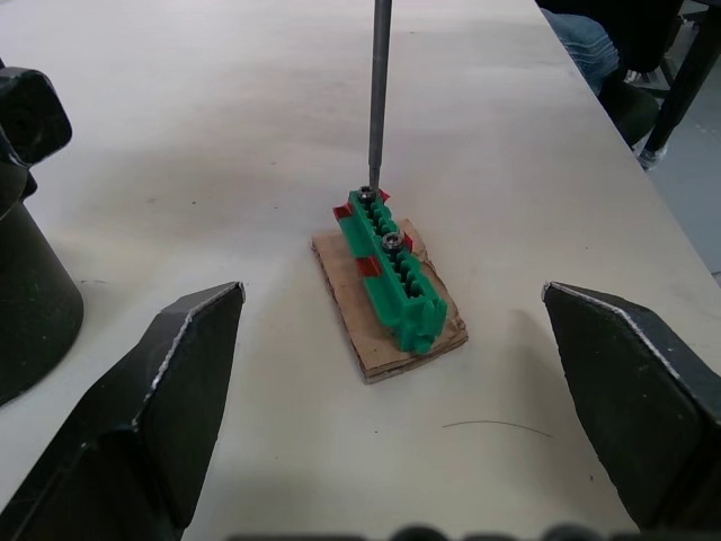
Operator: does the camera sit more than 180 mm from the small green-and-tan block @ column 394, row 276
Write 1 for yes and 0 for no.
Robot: 0
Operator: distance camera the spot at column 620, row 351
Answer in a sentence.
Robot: The distance from the camera to the spot at column 620, row 351 is 7.2 cm.
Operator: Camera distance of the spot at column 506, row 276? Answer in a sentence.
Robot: Relative to the camera, the spot at column 506, row 276 sits at a depth of 11.7 cm.
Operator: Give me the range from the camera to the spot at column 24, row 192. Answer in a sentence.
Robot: Seen from the camera, the spot at column 24, row 192 lies at a depth of 8.9 cm.
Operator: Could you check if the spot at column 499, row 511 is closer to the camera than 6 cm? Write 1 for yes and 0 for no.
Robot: 0
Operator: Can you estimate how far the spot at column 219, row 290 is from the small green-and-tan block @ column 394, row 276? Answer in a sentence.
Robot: The distance of the small green-and-tan block @ column 394, row 276 from the spot at column 219, row 290 is about 3.7 cm.
